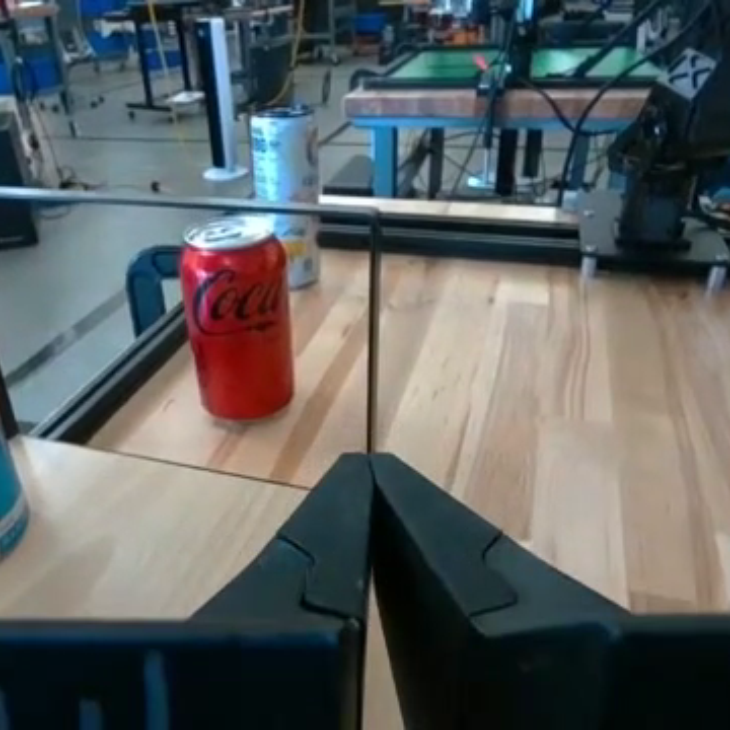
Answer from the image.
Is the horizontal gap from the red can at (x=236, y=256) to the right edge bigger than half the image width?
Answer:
yes
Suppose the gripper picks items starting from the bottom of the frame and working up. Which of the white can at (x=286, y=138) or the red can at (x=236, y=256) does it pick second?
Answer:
the white can
